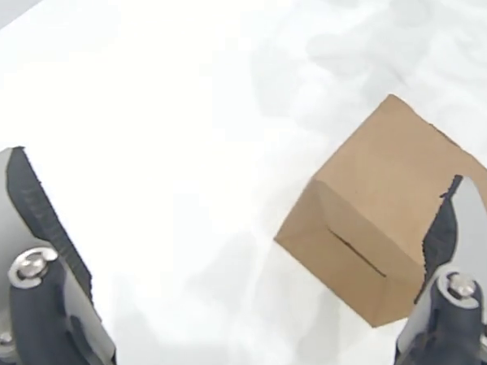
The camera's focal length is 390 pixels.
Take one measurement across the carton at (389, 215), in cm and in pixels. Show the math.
Actual size ~ 10.8 cm
Edge pixels: (326, 287), (454, 142)
Apparent size = sqrt((454 - 326)**2 + (287 - 142)**2) = 193 px
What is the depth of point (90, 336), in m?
0.08
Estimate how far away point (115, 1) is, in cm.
33.0
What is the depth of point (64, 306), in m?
0.08
